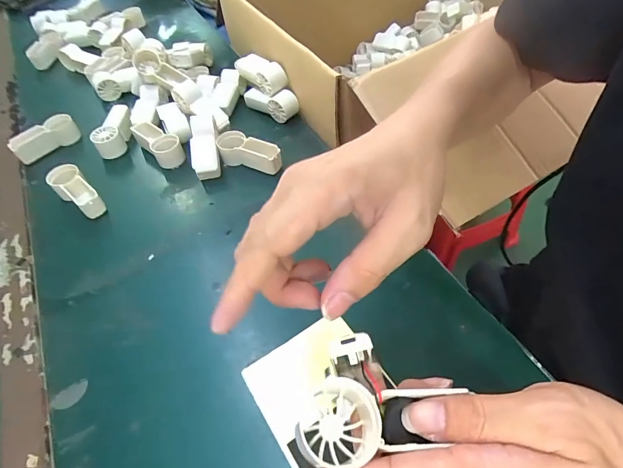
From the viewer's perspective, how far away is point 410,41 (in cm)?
89.7

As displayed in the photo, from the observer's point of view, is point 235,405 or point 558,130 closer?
point 235,405

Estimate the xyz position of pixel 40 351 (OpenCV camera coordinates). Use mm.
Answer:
(-270, 117, 378)

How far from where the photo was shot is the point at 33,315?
1.322ft

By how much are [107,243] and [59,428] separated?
20.9 cm

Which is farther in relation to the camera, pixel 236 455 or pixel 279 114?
pixel 279 114

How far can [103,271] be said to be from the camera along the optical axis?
437 mm

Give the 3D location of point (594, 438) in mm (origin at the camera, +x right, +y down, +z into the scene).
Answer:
(122, 88, 164)

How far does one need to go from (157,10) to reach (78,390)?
38.63 inches

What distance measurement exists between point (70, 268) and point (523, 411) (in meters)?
0.47

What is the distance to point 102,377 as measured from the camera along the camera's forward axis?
359 millimetres

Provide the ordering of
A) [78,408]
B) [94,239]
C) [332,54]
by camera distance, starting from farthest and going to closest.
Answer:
[332,54] → [94,239] → [78,408]

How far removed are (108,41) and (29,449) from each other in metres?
0.81

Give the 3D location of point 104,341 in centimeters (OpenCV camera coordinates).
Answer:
(-21.0, 10.9, 38.5)

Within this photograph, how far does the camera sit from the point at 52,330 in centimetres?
39.4

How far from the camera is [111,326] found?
39.5 cm

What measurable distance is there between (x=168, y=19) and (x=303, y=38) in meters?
0.35

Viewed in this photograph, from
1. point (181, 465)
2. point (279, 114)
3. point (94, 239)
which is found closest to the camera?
point (181, 465)

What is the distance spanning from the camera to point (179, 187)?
518 millimetres

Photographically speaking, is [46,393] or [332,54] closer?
[46,393]

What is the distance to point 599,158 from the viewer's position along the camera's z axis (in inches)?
10.48

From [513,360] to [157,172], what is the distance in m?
0.49

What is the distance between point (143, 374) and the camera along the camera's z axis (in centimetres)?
35.4
